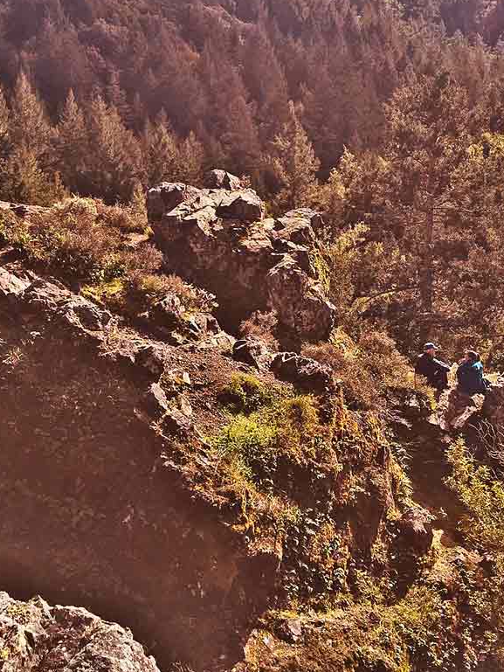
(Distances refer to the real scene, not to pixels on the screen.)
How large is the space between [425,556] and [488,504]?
1982mm

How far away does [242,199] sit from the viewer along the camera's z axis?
1933 centimetres

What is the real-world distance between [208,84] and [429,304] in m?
45.8

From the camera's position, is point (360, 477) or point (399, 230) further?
point (399, 230)

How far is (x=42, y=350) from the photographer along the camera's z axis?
38.2 feet

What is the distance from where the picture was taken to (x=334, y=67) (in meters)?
66.6

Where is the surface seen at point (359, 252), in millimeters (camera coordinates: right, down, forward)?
(5287, -4169, 28136)

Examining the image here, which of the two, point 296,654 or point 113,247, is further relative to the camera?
point 113,247

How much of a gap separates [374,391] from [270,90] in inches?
2113

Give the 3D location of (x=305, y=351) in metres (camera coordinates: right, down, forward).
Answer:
(1.49, 0.40, 16.41)

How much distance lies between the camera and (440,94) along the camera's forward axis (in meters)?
28.9

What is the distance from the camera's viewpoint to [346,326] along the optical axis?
21.7 metres

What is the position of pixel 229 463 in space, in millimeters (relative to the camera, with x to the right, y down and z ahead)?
(-461, 2434, 11319)

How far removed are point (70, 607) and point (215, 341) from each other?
286 inches

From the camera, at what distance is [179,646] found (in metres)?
9.74

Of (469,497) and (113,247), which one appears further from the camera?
(113,247)

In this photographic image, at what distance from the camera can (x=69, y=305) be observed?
1221 cm

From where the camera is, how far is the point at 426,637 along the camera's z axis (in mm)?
11617

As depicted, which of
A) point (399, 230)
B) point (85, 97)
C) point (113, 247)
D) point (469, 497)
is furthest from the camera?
point (85, 97)

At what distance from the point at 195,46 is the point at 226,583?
7306 centimetres

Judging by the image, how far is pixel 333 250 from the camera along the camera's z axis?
2425 centimetres

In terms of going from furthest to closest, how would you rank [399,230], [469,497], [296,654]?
[399,230] > [469,497] > [296,654]

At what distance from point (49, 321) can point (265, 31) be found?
72457 mm
